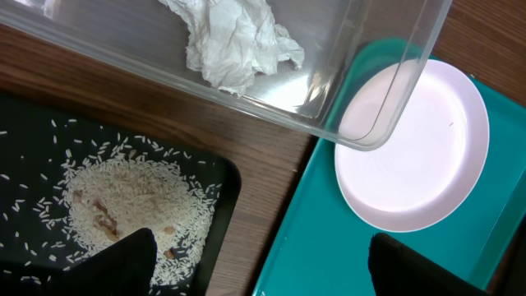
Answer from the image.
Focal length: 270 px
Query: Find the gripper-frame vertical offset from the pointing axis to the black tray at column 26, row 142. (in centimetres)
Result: 2.3 cm down
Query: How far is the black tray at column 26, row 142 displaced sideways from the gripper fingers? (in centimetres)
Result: 20.2 cm to the left
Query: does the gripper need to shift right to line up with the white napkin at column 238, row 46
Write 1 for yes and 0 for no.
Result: 0
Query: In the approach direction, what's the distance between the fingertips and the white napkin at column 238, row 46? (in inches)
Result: 6.1 in
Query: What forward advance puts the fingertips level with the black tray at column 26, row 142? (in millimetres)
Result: 134 mm
